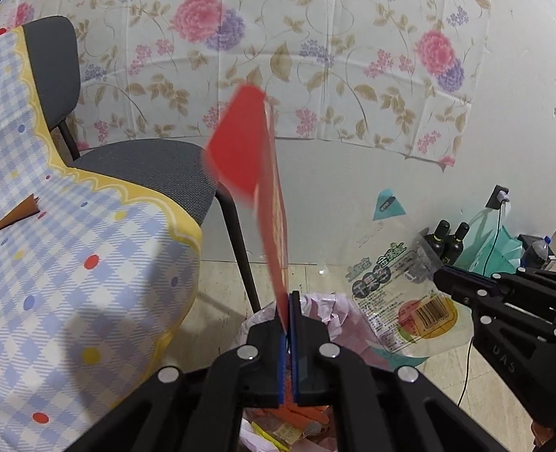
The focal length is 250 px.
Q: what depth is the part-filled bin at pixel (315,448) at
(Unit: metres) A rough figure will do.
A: Roughly 0.25 metres from the viewpoint.
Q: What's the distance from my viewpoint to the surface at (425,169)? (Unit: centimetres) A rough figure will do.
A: Its depth is about 56 centimetres.
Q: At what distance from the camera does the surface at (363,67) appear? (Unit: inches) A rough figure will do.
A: 16 inches from the camera.
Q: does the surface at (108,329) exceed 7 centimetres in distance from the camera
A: yes
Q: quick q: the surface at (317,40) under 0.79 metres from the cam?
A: yes
